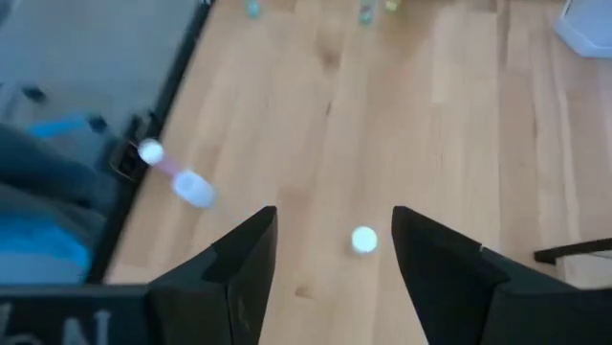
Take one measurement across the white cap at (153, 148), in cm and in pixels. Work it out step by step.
Real span ≈ 2.8 cm
Opposite edges: (142, 160), (159, 143)
Span in pixels = √((159 − 142)² + (160 − 143)²) = 24 px
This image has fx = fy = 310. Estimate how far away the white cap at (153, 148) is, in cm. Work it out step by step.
Distance = focal length × real span ÷ span in pixels = 310 × 2.8 ÷ 24 = 36.2 cm
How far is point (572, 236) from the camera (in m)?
0.38
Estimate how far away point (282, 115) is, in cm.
45.6
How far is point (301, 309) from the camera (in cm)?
36.4
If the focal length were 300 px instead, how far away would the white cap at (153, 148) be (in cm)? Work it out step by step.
Distance = focal length × real span ÷ span in pixels = 300 × 2.8 ÷ 24 = 35.0 cm
